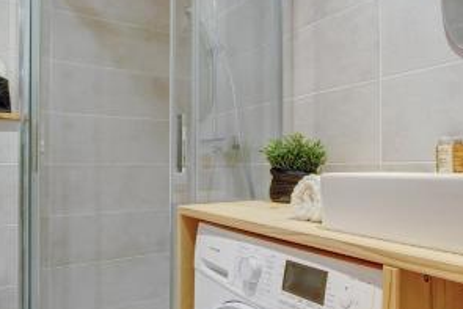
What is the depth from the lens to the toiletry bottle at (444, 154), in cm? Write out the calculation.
Edge pixels: (445, 137), (443, 172)
Real size across the line of sight ≈ 8.3 cm
Size in pixels = sqrt((445 - 443)^2 + (172 - 137)^2) = 35 px
Focal length ≈ 360 px
Depth = focal length * real size / size in pixels = 360 * 8.3 / 35 = 85.4 cm
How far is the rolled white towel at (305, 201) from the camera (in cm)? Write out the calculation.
Edge pixels: (312, 174), (312, 222)
Real size across the line of sight ≈ 11.1 cm
Size in pixels = 222 - 174 = 48 px
Depth = focal length * real size / size in pixels = 360 * 11.1 / 48 = 83.2 cm
